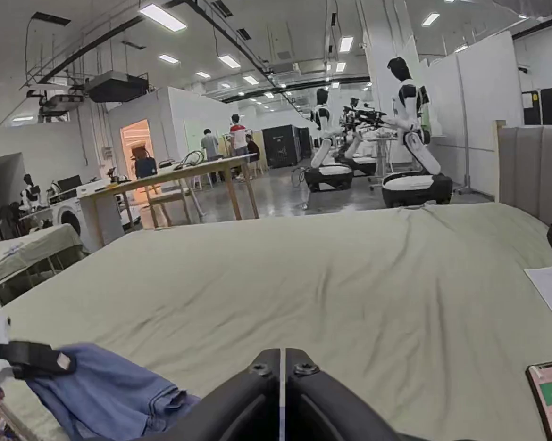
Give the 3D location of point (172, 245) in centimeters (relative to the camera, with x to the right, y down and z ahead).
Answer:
(-43.9, 10.3, 107.7)

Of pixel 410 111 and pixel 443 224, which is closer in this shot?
pixel 443 224

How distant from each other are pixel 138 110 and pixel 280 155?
174.69 inches

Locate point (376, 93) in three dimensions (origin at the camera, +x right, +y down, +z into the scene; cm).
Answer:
(215.3, -279.2, 517.7)

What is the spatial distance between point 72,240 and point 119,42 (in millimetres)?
7524

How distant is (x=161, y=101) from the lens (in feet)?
21.072

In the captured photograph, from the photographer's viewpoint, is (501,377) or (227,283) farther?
(227,283)

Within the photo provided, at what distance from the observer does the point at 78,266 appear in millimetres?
1028

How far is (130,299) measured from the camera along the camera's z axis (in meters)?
0.641

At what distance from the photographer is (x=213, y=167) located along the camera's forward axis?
200.1 cm

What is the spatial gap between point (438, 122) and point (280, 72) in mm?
6367

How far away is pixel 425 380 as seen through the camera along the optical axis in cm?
28.2

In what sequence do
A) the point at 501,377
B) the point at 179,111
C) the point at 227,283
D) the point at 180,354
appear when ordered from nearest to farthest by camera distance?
the point at 501,377 → the point at 180,354 → the point at 227,283 → the point at 179,111

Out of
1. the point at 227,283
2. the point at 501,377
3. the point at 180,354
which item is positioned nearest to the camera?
the point at 501,377

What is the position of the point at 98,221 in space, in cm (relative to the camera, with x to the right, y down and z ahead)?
(-187.3, -1.5, 243.1)

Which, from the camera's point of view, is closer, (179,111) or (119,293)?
(119,293)

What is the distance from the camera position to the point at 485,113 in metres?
2.168

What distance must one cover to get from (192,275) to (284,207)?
2.770 meters

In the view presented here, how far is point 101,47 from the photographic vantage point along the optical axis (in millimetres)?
5699

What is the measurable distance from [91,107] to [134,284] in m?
7.972

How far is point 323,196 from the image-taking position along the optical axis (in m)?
3.724

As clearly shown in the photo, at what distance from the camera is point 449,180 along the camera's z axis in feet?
7.172

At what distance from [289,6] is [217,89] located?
3501mm
